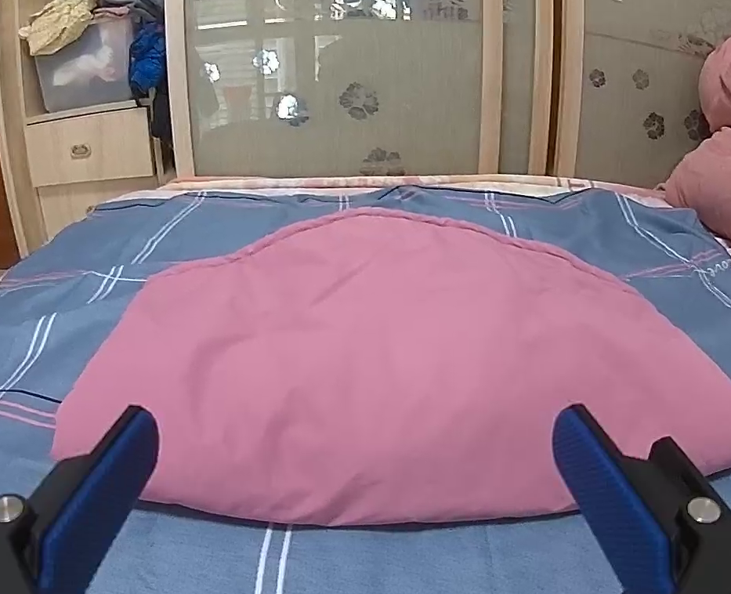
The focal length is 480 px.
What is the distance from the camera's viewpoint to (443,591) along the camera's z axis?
25.5 centimetres

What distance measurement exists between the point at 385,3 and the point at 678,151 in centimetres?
93.4

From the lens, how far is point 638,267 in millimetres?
694

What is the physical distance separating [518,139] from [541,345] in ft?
3.172

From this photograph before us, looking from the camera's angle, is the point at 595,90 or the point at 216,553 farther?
the point at 595,90

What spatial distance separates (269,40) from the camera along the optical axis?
1.007 m

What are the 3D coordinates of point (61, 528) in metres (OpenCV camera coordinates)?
(-0.052, 0.041, 0.064)

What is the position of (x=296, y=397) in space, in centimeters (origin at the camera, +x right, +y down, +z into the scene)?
(-4.6, 6.8, 31.8)

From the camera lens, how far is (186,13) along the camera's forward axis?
0.957m

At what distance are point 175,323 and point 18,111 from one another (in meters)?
1.218

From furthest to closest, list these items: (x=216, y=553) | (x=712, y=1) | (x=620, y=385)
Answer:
1. (x=712, y=1)
2. (x=620, y=385)
3. (x=216, y=553)

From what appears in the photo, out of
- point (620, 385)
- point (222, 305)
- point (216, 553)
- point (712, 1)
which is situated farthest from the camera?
point (712, 1)

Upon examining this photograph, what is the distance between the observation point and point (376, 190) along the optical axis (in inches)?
39.05

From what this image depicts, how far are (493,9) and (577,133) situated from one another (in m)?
0.388

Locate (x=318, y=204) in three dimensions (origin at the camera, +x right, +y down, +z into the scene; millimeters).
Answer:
(-91, -179, 919)

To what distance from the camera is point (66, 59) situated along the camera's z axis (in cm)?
104.4

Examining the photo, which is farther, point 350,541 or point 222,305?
point 222,305

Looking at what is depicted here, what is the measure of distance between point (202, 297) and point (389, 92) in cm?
83.6

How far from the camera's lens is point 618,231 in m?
0.822

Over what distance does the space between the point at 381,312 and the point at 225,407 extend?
0.143 meters

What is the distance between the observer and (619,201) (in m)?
0.907

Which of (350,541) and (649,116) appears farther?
(649,116)

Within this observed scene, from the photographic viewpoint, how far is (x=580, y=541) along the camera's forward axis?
279 millimetres
